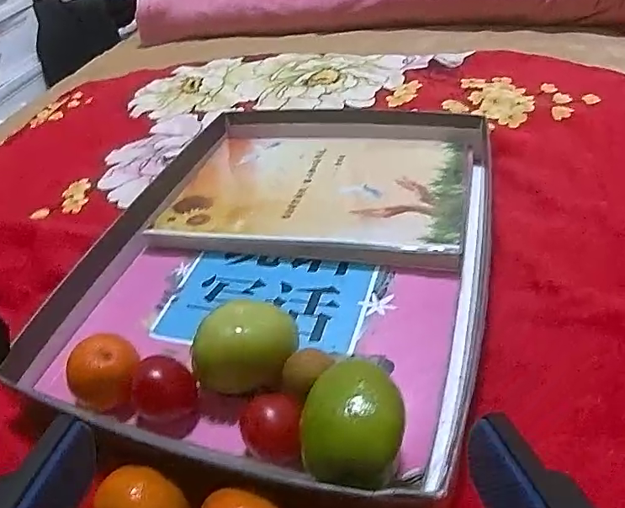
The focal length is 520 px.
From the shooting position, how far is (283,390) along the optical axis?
217mm

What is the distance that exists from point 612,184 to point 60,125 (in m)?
0.574

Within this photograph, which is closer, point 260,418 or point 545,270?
point 260,418

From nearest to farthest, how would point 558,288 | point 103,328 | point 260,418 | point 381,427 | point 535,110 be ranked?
point 381,427
point 260,418
point 558,288
point 103,328
point 535,110

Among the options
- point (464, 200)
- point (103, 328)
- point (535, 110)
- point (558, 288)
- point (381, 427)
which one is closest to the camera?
point (381, 427)

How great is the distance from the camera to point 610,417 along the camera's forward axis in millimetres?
193

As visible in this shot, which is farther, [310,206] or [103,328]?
[310,206]

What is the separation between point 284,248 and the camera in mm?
310

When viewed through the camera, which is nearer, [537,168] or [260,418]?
[260,418]

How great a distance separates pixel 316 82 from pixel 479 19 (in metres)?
0.311

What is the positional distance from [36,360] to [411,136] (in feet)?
1.015

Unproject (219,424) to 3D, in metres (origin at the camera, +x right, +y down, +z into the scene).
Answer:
(-0.042, 0.078, 0.225)

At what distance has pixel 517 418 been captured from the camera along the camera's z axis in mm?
202

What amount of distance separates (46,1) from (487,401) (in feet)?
6.133

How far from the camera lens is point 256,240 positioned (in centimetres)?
31.1

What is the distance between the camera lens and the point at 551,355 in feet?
0.733

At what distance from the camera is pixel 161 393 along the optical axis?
0.708ft

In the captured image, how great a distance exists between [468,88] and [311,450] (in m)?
0.389

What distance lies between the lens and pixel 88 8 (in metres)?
1.536

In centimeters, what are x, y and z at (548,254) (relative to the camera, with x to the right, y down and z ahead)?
(13.5, -0.1, 27.4)

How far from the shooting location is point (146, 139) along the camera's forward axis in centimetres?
47.2

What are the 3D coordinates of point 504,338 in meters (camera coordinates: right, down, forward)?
(0.094, 0.040, 0.238)

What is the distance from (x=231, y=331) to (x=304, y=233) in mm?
104
